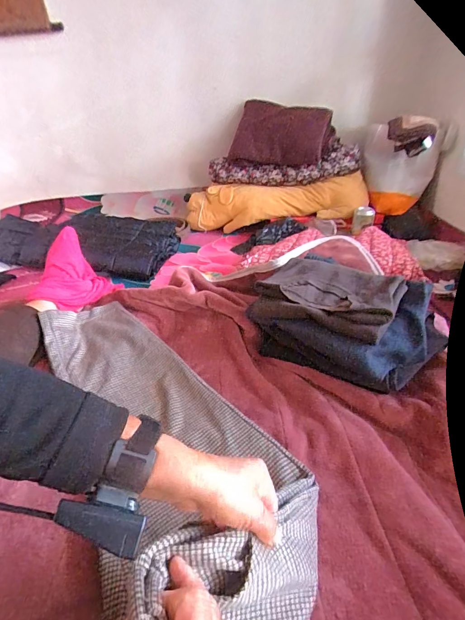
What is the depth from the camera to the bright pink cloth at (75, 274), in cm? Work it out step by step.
Edge pixels: (66, 226), (121, 289)
Real size parallel to the image plane ≈ 20.8 cm
Size in pixels = √((121 - 66)² + (289 - 226)²) = 84 px
Focal length ≈ 350 px
Depth = focal length · real size / size in pixels = 350 · 20.8 / 84 = 86.7 cm
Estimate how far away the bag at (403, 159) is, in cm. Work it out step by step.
Edge pixels: (401, 116), (401, 214)
Real size parallel to the image plane ≈ 33.9 cm
Size in pixels = 214 - 116 = 98 px
Depth = focal length · real size / size in pixels = 350 · 33.9 / 98 = 121.1 cm
